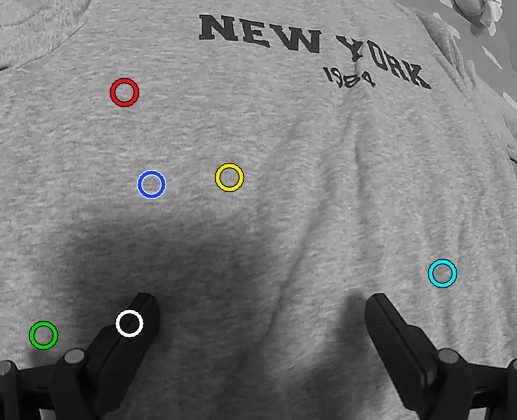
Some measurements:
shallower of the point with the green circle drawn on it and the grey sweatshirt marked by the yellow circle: point with the green circle drawn on it
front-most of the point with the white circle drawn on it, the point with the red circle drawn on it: point with the white circle drawn on it
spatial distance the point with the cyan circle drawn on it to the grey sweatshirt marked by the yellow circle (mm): 131
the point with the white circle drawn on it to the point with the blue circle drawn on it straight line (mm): 59
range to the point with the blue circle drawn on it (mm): 116
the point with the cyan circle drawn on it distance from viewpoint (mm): 139
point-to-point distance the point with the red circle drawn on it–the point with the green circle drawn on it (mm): 120
